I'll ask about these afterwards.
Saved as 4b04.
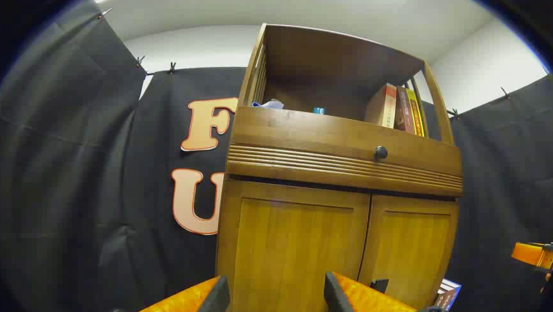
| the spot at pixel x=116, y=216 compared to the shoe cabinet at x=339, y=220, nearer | the shoe cabinet at x=339, y=220 |
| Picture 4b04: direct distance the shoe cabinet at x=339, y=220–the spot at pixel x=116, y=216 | 36.5 inches |
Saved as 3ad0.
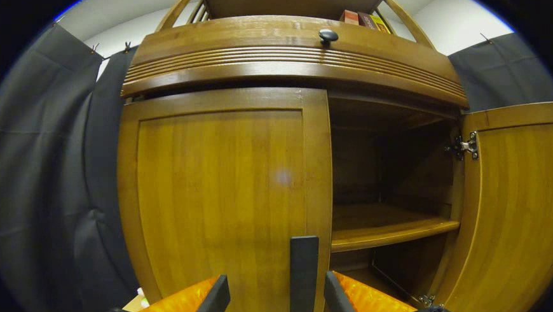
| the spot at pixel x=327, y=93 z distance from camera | 9.8 inches |
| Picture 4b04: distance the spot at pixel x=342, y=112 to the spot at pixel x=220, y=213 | 30.4 inches |
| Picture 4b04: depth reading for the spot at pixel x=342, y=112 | 35.4 inches |
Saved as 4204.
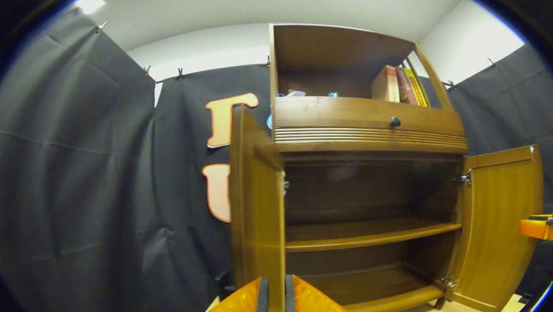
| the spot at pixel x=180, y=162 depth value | 40.4 inches |
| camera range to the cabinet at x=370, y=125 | 17.9 inches |
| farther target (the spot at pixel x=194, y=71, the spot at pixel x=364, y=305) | the spot at pixel x=194, y=71 |
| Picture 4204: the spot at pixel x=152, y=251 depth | 27.6 inches |
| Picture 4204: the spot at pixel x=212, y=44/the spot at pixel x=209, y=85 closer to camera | the spot at pixel x=209, y=85 |
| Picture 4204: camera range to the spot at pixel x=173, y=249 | 32.6 inches |
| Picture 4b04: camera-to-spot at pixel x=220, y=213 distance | 13.8 inches |
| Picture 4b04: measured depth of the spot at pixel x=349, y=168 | 14.5 inches |
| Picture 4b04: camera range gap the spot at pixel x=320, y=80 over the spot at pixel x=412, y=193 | 21.0 inches |
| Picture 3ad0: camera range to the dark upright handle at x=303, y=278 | 8.1 inches |
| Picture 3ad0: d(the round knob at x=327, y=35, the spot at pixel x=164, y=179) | 11.9 inches |
